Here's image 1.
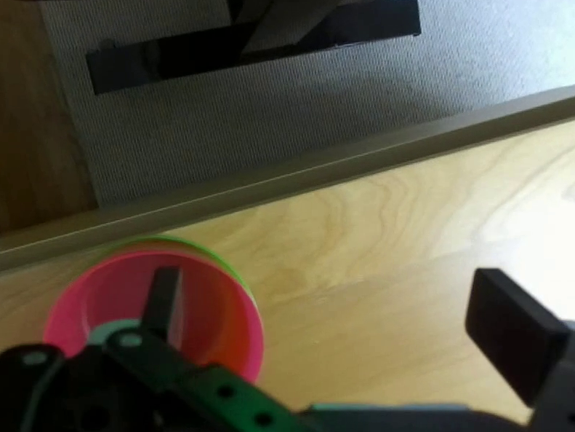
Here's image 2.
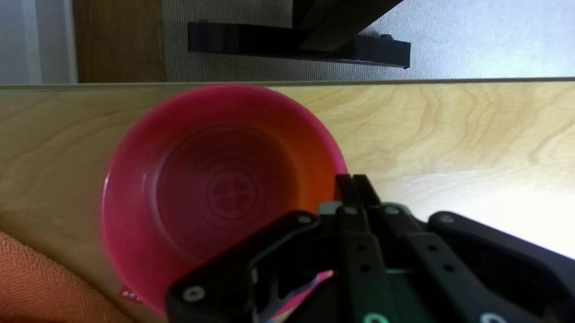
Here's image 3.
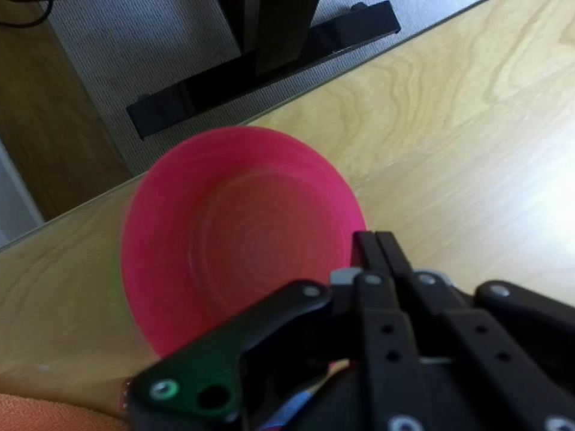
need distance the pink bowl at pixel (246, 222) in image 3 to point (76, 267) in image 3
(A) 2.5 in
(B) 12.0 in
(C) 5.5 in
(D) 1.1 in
C
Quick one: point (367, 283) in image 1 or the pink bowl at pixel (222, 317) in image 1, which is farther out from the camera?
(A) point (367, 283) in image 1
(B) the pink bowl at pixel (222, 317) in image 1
A
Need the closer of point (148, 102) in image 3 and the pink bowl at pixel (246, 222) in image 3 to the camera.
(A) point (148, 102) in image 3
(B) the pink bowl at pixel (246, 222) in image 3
B
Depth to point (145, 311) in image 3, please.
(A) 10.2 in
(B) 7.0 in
B
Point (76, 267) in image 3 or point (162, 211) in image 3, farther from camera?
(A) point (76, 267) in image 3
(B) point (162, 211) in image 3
A
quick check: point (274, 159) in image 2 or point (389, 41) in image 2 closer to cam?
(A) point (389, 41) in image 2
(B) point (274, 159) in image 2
B
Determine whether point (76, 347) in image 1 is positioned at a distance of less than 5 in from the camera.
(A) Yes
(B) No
B
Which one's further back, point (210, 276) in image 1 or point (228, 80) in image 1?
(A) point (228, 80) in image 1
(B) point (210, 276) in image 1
A
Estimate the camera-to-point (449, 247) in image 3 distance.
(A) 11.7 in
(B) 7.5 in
A
